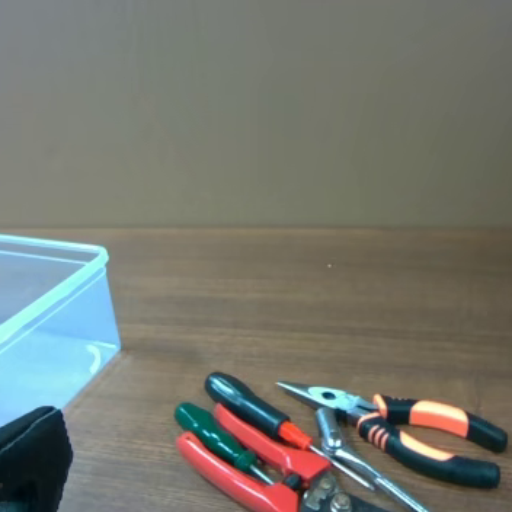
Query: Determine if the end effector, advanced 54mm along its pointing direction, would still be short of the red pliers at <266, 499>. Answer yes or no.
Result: yes
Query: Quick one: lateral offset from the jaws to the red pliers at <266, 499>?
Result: 0.018m to the left
